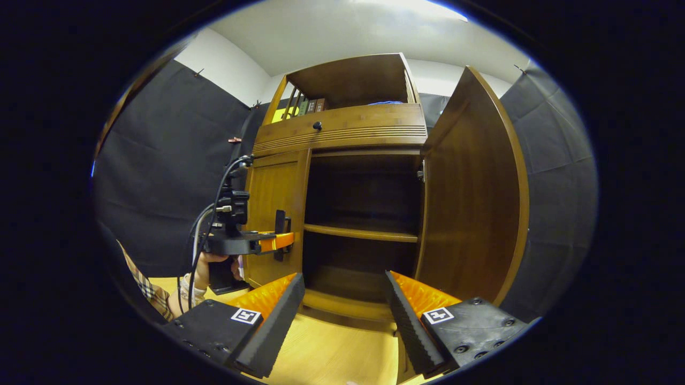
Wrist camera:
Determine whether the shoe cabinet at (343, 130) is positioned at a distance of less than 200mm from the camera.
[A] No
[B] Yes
A
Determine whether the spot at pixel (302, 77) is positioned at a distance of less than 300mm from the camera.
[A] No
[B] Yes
A
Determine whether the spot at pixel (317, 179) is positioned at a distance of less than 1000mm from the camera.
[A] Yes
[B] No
A
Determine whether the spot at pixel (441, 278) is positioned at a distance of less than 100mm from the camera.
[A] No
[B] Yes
A
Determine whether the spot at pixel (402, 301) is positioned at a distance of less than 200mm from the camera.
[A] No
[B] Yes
B
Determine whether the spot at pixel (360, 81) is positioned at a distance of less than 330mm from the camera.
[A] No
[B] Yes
A
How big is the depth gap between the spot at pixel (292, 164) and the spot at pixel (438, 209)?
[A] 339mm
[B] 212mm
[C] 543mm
B
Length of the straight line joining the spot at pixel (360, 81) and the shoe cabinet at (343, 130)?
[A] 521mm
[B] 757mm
A
